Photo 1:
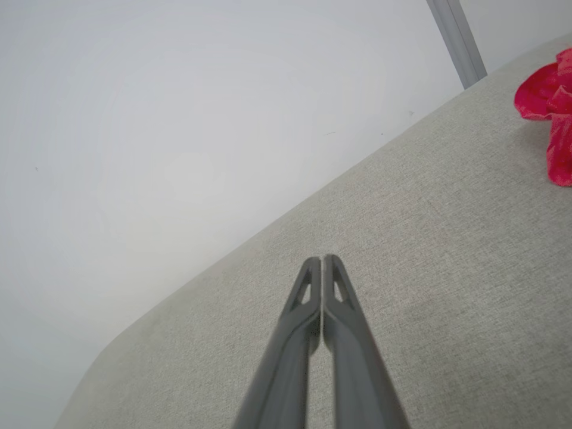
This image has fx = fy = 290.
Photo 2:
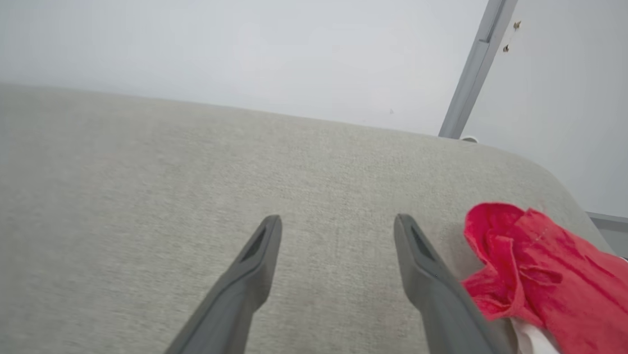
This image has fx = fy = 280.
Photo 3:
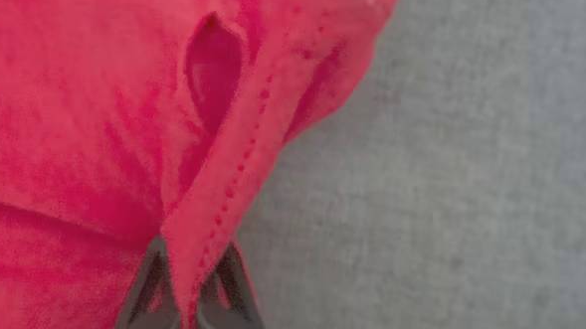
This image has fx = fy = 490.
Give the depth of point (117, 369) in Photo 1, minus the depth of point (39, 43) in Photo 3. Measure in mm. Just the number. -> 403
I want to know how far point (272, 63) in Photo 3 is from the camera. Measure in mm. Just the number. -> 86
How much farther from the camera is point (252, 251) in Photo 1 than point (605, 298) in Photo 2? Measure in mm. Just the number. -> 300
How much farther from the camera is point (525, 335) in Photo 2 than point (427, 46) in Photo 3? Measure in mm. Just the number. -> 32
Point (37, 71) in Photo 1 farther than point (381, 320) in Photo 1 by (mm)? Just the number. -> 258
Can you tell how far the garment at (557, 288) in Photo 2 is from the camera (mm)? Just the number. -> 142
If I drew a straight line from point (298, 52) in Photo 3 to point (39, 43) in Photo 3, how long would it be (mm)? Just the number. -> 51
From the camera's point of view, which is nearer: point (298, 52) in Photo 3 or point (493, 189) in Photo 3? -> point (298, 52) in Photo 3
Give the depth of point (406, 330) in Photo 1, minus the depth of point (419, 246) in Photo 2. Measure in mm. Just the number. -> 101
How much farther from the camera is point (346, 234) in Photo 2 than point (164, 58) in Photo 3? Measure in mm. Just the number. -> 133
